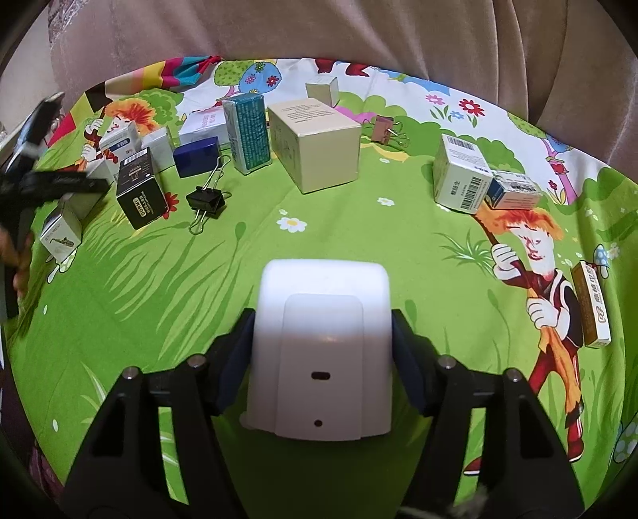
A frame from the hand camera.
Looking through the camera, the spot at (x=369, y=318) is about 4.0 in away.
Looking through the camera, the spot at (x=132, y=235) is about 6.5 in away.
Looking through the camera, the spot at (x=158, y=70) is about 12.0 in away.
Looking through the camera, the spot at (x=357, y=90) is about 13.2 in away.
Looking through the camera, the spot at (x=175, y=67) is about 13.3 in away.
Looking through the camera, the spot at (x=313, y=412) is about 3.2 in away.
